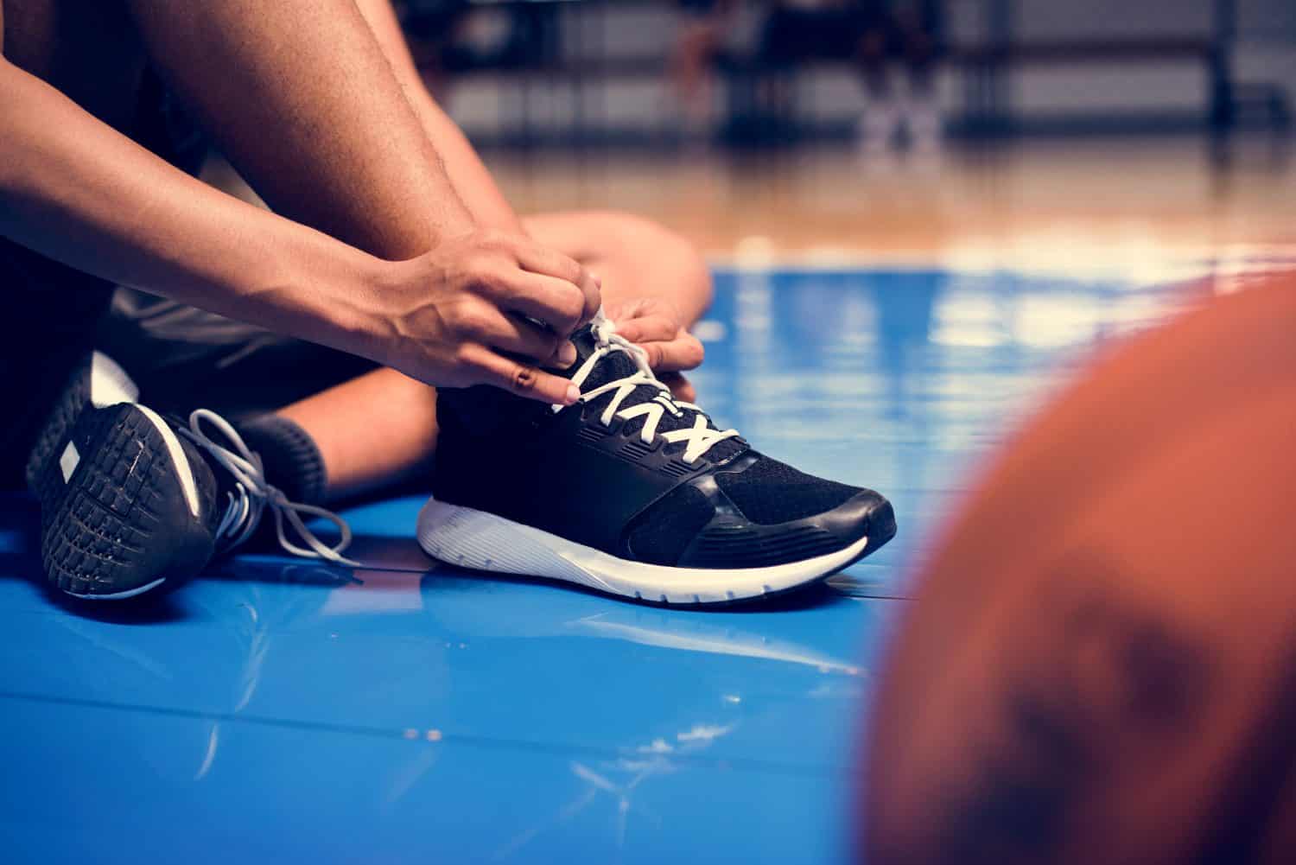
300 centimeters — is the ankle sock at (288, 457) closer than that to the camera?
yes
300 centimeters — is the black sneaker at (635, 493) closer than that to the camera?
yes
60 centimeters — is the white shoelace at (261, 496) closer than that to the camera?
no
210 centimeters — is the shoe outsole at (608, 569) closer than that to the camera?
yes
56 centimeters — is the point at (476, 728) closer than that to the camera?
no
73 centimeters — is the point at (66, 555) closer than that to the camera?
no
